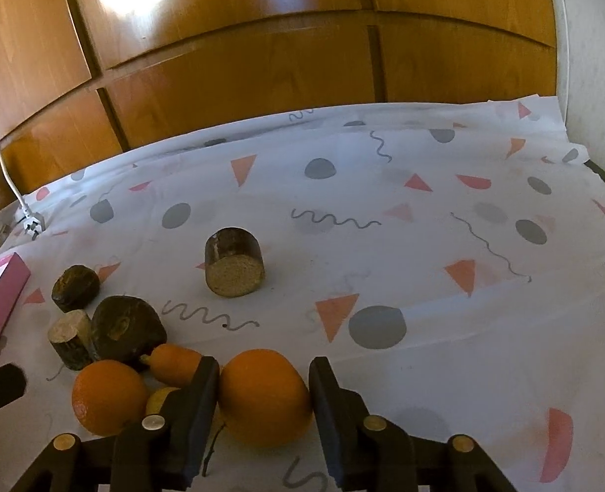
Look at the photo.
What's the camera's distance to the spot at pixel (98, 210)?
Options: 0.174 m | 0.274 m | 0.110 m | 0.431 m
=> 0.274 m
So how far away from us is the small orange fruit at (175, 364) in this picture?
Options: 0.252 m | 0.125 m | 0.507 m | 1.021 m
=> 0.125 m
the spot at pixel (11, 327) or the spot at pixel (366, 104) nearer to camera
Options: the spot at pixel (11, 327) | the spot at pixel (366, 104)
=> the spot at pixel (11, 327)
For this photo, is the spot at pixel (420, 371) or the spot at pixel (65, 77) closer to the camera?
Options: the spot at pixel (420, 371) | the spot at pixel (65, 77)
=> the spot at pixel (420, 371)
